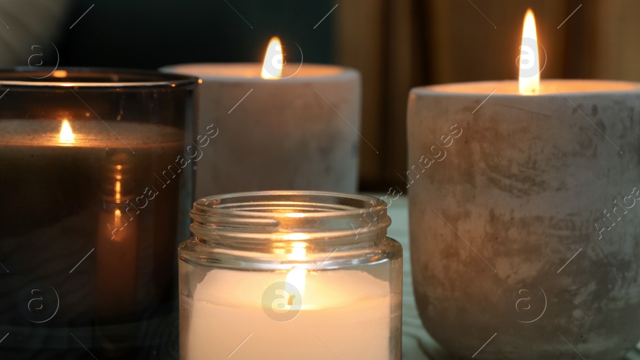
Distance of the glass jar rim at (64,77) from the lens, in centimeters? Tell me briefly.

Roughly 50.8 cm.

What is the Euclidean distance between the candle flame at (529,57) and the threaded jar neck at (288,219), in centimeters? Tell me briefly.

approx 13.0 cm

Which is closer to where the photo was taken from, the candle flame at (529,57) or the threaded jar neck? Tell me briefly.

Closer: the threaded jar neck

